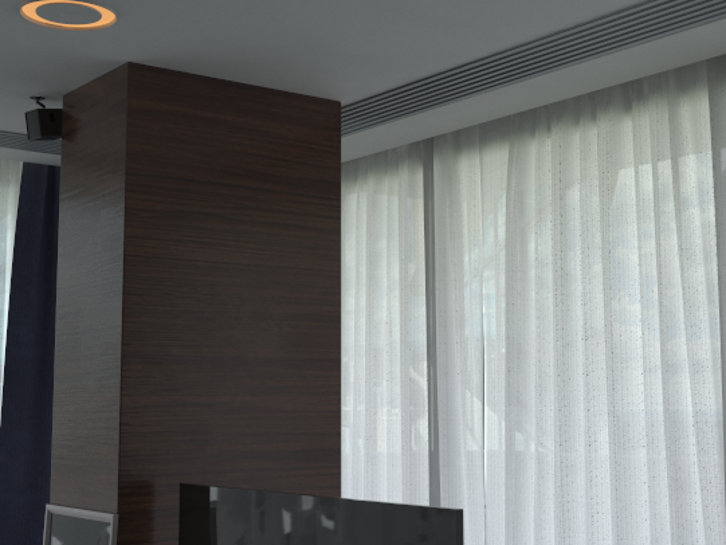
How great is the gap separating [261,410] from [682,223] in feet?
4.79

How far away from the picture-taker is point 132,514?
11.4 ft

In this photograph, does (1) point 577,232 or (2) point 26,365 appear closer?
(1) point 577,232

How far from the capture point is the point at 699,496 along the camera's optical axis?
3.67 metres

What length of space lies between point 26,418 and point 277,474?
170 cm

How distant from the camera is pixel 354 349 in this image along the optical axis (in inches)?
201

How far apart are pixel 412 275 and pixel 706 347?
1.46m

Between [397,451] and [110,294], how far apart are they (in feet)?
5.57

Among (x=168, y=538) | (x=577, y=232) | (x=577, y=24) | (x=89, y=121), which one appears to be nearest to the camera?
(x=577, y=24)

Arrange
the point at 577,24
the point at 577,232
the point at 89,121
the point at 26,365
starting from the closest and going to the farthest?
the point at 577,24
the point at 89,121
the point at 577,232
the point at 26,365

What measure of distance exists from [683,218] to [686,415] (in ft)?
2.04

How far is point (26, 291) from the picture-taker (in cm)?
507

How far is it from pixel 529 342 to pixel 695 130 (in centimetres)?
102

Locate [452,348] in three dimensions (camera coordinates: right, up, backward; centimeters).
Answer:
(35, -30, -462)

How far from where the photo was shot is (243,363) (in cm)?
376

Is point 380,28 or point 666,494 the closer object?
point 380,28

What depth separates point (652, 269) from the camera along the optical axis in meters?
3.85

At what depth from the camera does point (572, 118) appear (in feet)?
13.8

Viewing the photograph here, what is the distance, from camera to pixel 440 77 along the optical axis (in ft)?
12.3

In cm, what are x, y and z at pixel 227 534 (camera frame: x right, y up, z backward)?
(-37, -71, -325)

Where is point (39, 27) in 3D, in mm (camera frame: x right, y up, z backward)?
(-892, 677, -3297)

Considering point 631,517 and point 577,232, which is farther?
point 577,232

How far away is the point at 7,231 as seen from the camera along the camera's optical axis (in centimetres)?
511
